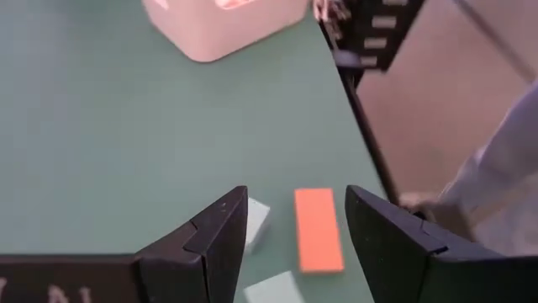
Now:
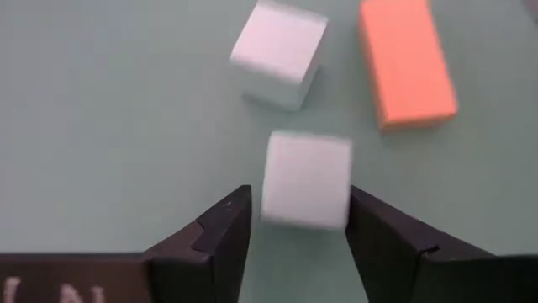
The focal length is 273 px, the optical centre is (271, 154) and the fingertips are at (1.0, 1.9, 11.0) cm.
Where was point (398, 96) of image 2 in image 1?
[310, 254]
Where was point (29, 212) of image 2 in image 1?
out of view
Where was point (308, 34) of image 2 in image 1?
[260, 212]
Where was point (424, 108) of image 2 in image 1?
[324, 264]
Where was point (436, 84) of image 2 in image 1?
[333, 249]
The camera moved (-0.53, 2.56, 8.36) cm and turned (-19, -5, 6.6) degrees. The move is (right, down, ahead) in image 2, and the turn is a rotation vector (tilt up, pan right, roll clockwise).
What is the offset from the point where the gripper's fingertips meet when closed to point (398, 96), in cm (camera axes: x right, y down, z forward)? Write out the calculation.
Match in image 1: (310, 254)
Lens distortion: small
With the camera's turn undone = (310, 254) rotated by (19, 5, -6.6) degrees = (338, 154)
Shift in x = 338 - 398 = -60 px
Pixels from centre = 338 - 271 = 67 px
Depth = (focal length * move right - pixels from centre * move ahead) / shift = (273 * (-0.53) - 67 * 8.36) / (-60) = (-144.69 - 560.12) / (-60) = -704.81 / (-60) = 11.7 cm
Right of the camera = (x - centre x) * depth / focal length = (398 - 271) * 11.7 / 273 = 5.4 cm
Down from the camera = (y - centre y) * depth / focal length = (96 - 154) * 11.7 / 273 = -2.5 cm
Offset = (right, down, depth) - fingertips = (5.4, -2.5, 11.7) - (1.0, 1.9, 11.0) = (4.4, -4.4, 0.7) cm
Between the fingers? no
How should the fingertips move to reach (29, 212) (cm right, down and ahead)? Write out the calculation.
Match in image 1: out of view, so can't triangulate
Depth by eye ~ 12.2 cm
Right of the camera = (x - centre x) * depth / focal length = (29 - 271) * 12.2 / 273 = -10.8 cm
Down from the camera = (y - centre y) * depth / focal length = (212 - 154) * 12.2 / 273 = 2.6 cm
Offset = (right, down, depth) - fingertips = (-10.8, 2.6, 12.2) - (1.0, 1.9, 11.0) = (-11.8, 0.7, 1.2) cm
Between the fingers? no
